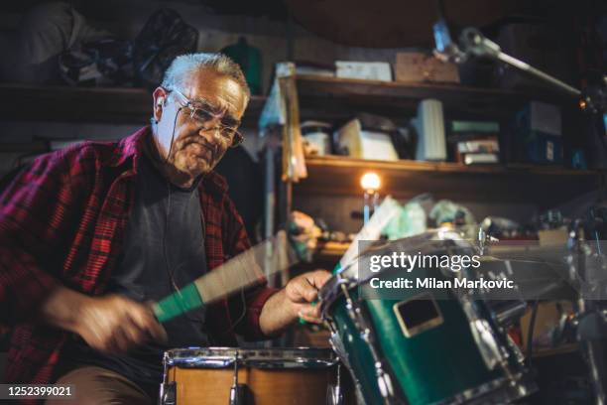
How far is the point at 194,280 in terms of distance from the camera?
5.73 feet

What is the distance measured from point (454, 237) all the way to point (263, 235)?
1901 millimetres

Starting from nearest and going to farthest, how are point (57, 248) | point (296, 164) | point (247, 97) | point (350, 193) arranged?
point (57, 248) < point (247, 97) < point (296, 164) < point (350, 193)

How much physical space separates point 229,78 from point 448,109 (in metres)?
1.89

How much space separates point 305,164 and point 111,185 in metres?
1.21

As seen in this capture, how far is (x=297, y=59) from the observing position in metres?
2.84

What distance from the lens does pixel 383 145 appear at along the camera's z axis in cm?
278

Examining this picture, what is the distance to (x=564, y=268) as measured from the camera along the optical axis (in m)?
1.26

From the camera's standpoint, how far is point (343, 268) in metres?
1.12

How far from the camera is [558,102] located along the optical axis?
9.94ft

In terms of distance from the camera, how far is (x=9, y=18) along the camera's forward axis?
3047mm

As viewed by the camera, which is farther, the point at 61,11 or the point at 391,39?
the point at 61,11

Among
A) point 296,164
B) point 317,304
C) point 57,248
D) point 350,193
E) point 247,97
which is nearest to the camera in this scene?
point 317,304

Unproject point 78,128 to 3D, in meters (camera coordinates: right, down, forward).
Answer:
(-1.37, -0.45, 3.02)

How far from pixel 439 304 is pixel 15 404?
113 centimetres

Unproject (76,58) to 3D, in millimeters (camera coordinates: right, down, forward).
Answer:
(-1247, -794, 2730)

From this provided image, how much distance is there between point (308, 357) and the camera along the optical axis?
129cm

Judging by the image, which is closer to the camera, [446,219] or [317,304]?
[317,304]

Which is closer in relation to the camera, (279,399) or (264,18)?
(279,399)

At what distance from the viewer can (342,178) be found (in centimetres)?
289

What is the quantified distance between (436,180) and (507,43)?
910 millimetres

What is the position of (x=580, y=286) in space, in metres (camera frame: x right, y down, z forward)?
(0.69, 0.21, 1.24)

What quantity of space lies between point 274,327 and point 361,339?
2.17 ft
